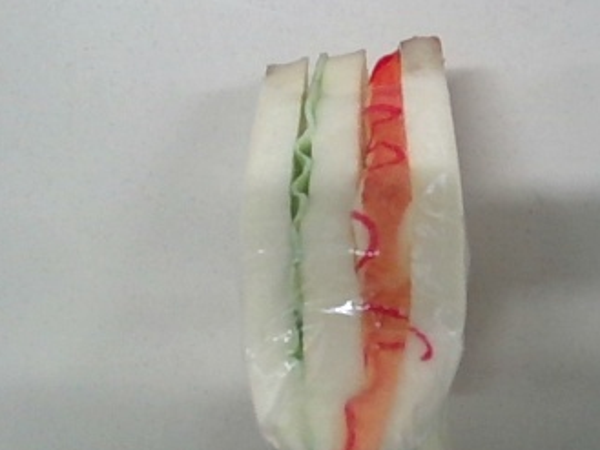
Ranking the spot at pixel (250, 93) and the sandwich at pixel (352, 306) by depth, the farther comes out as the spot at pixel (250, 93).
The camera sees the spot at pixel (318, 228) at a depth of 16 centimeters.
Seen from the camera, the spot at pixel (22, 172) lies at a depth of 25 centimeters.
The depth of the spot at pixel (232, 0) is 23 centimeters.
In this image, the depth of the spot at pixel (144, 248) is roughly 25 centimeters.
